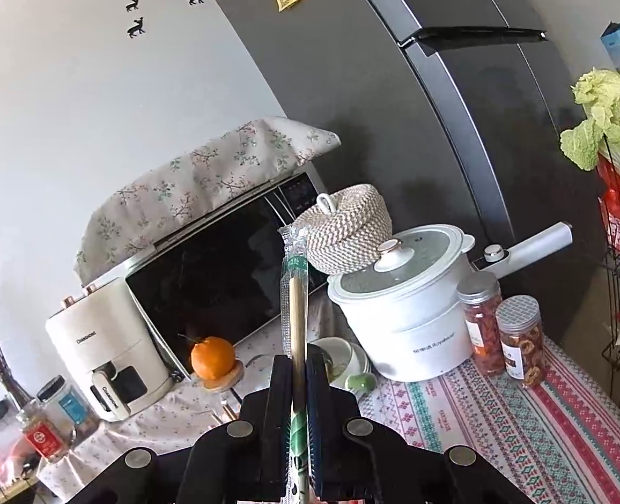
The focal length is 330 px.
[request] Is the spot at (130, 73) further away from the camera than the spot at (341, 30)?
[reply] Yep
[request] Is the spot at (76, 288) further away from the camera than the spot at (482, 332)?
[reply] Yep
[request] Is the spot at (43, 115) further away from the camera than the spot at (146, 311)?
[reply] Yep
